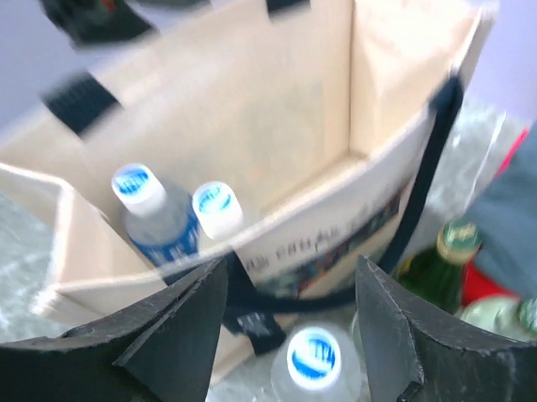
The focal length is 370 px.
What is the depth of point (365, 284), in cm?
12.5
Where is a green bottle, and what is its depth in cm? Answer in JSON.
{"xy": [430, 273], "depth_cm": 29.6}
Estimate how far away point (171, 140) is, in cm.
31.9
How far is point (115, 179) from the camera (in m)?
0.271
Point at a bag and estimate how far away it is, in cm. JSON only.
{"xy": [296, 104], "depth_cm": 39.5}
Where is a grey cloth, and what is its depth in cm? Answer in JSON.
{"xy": [534, 215], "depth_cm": 41.1}
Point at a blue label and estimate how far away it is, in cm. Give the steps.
Position in the image: (129, 182)
Edges: (117, 188), (147, 173)
Size in the image = √((147 − 117)² + (188 − 173)²) = 34 px
Physical size ≈ 2.4 cm
Depth = focal length × physical size ÷ size in the image = 370 × 2.4 ÷ 34 = 26.1 cm
